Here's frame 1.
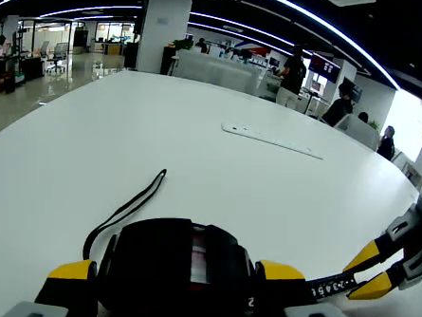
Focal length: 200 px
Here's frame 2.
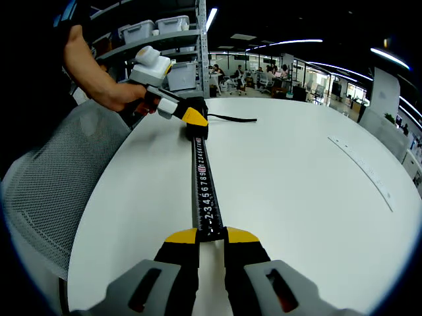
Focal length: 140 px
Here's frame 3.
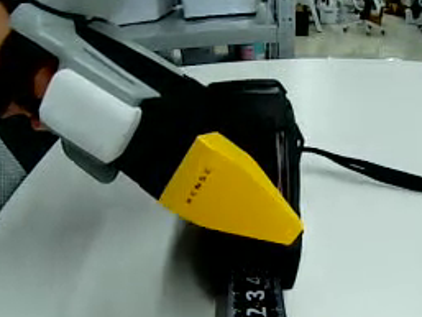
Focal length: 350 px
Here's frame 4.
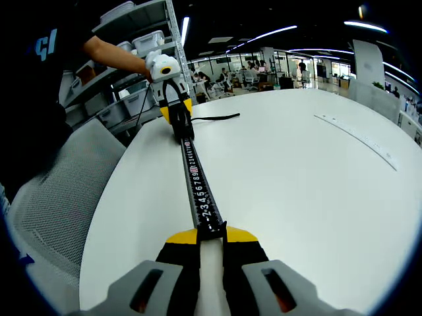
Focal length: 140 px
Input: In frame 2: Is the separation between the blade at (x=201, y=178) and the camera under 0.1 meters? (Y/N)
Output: N
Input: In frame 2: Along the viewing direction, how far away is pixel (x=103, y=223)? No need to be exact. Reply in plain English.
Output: It's 0.14 meters away.
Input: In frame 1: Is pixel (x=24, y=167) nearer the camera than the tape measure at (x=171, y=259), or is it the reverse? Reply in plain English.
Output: The tape measure at (x=171, y=259), it seems.
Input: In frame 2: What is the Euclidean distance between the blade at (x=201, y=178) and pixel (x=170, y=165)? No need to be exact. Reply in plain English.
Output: That's roughly 0.08 meters.
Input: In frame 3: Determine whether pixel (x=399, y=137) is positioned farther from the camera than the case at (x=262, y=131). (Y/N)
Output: Y
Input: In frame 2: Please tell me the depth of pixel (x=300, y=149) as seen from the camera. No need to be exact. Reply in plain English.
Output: About 0.25 meters.
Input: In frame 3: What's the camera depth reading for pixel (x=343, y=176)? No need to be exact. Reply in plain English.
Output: Pixel (x=343, y=176) sits about 0.23 meters away.
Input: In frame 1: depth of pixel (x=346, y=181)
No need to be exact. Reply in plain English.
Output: It's 0.43 meters away.
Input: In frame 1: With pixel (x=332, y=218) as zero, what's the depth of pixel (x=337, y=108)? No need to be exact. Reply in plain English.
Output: 2.24 meters more distance.
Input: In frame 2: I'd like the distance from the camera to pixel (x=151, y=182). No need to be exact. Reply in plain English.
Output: 0.20 meters.
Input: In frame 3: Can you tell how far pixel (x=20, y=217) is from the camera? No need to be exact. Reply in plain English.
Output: The depth is 0.24 meters.
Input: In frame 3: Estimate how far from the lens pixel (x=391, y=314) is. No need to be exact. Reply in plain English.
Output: Estimated at 0.14 meters.
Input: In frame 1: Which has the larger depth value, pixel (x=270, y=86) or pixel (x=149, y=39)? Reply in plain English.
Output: Pixel (x=149, y=39).
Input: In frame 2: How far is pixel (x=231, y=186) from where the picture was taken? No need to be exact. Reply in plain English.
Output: It's 0.19 meters away.
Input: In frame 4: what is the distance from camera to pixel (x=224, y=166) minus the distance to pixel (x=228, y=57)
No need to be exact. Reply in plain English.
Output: Depth difference is -4.70 meters.
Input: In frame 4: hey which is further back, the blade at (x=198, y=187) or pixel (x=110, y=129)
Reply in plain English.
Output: Pixel (x=110, y=129).
